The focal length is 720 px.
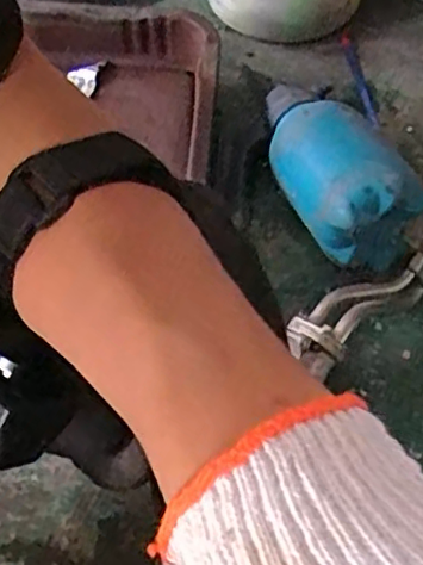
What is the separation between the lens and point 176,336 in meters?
0.184

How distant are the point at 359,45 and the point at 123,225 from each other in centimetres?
93.8

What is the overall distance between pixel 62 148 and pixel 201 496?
0.133 metres

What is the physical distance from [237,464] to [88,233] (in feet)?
0.302

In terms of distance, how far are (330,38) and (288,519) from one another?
38.05 inches

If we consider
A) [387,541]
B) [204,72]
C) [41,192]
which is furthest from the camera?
[204,72]

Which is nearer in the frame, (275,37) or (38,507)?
(38,507)

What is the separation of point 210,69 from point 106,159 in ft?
2.409

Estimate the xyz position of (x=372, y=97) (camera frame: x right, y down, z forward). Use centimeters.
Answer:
(22.9, -26.3, 99.5)

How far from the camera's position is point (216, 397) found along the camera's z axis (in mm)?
172

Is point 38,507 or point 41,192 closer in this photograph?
point 41,192

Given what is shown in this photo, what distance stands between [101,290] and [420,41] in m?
0.992

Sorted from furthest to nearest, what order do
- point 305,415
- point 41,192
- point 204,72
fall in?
point 204,72
point 41,192
point 305,415

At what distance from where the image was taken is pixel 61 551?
71.7cm

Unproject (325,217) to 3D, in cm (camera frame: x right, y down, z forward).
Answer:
(12.1, -6.9, 75.3)

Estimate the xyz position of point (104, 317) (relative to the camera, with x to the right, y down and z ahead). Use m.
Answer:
(-0.029, 0.009, 0.198)

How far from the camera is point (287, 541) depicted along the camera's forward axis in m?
0.146

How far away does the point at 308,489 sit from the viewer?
15.2 centimetres

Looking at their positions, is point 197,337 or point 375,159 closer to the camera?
point 197,337

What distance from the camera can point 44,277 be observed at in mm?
221

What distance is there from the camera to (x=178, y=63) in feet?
3.125

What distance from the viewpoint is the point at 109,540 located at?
71.7 centimetres

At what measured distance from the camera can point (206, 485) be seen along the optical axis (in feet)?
0.512
